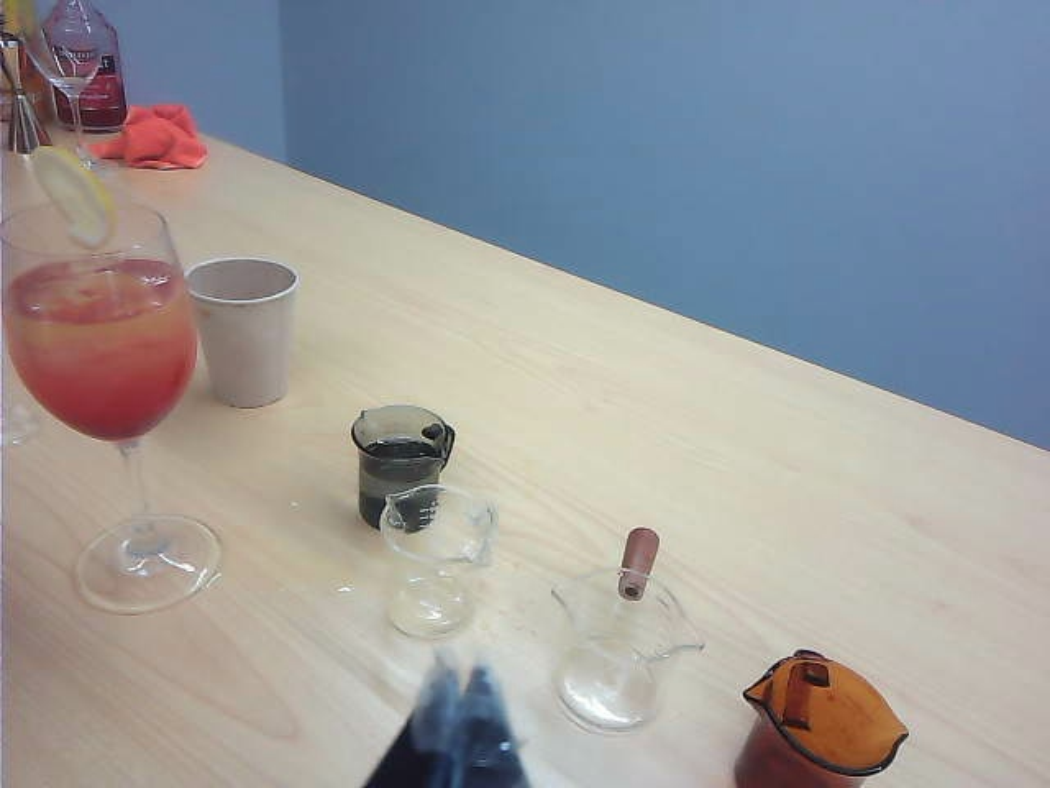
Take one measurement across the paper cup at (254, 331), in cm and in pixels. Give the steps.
Actual size ≈ 11.2 cm
Edges: (238, 257), (270, 403)
Size in pixels = √((270 - 238)² + (403 - 257)²) = 149 px
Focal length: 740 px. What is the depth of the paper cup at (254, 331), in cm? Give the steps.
Depth = focal length × actual size / size in pixels = 740 × 11.2 / 149 = 55.6 cm
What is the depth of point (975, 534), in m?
0.549
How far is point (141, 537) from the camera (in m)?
0.430
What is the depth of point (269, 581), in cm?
42.8
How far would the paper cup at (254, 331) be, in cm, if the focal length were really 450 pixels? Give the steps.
Depth = focal length × actual size / size in pixels = 450 × 11.2 / 149 = 33.8 cm
